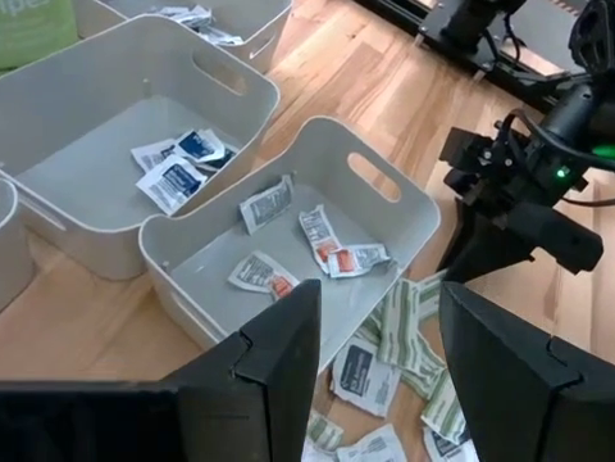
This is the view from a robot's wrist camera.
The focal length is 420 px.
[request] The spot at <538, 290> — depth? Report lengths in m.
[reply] Close to 0.415 meters.
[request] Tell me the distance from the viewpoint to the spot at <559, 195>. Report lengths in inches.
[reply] The depth is 12.6 inches.
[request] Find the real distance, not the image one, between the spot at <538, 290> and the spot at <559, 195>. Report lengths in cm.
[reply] I'd say 13.7 centimeters.
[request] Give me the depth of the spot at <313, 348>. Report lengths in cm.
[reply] Depth: 9.0 centimeters.
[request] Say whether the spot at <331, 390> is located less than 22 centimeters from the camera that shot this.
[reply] No.
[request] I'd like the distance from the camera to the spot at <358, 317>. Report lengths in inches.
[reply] 13.4 inches, roughly.
